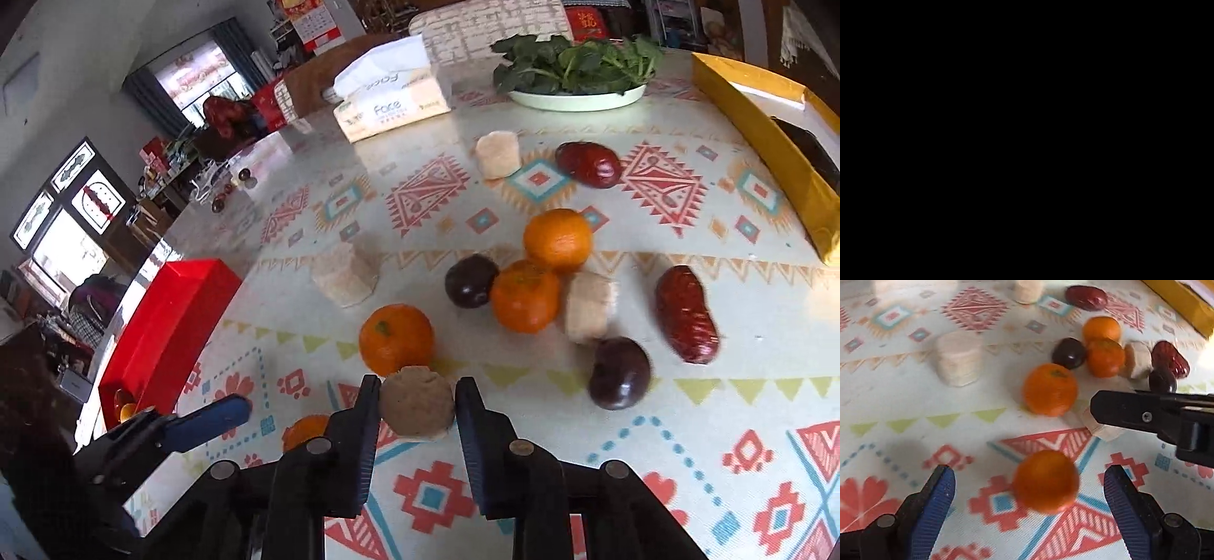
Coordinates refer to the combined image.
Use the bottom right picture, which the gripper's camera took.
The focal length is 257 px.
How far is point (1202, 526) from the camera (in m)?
0.13
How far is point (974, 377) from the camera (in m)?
0.19
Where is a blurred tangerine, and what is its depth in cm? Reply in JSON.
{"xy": [1046, 481], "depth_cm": 11.9}
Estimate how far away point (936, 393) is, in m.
0.18
